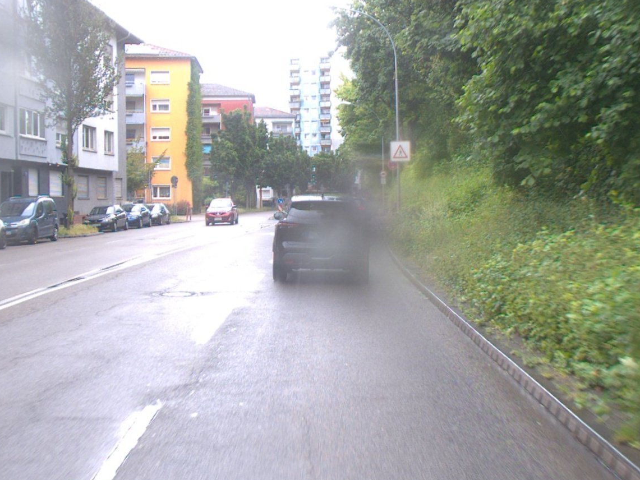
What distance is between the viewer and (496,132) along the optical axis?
38.7 ft

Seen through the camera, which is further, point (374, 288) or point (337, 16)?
point (337, 16)

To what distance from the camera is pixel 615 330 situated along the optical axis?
672cm

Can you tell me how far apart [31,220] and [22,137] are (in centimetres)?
1285

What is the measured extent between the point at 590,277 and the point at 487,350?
228 centimetres

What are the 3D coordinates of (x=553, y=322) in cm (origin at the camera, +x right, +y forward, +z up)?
(222, 863, -74)

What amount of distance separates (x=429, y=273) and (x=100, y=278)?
247 inches

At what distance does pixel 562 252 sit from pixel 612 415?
325cm

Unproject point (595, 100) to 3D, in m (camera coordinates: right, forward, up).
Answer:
(3.30, 10.75, 1.60)

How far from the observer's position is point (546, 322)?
881 centimetres

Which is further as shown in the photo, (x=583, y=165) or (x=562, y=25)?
(x=583, y=165)

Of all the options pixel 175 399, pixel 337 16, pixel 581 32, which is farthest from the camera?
pixel 337 16

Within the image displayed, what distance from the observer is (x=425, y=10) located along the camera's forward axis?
19160 mm

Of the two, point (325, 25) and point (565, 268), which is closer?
point (565, 268)

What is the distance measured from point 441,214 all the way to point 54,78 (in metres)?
24.7

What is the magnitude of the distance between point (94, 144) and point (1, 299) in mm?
47594

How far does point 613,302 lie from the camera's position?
20.0 ft

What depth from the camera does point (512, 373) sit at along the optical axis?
8014 mm

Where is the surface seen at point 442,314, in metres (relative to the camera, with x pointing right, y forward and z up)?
(1.66, 12.31, -0.96)

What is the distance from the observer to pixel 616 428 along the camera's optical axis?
577 cm

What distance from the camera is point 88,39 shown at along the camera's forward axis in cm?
4279

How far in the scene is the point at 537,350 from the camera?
834 centimetres

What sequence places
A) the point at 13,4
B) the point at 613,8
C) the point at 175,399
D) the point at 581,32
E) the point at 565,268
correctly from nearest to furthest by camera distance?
the point at 175,399 < the point at 565,268 < the point at 613,8 < the point at 581,32 < the point at 13,4
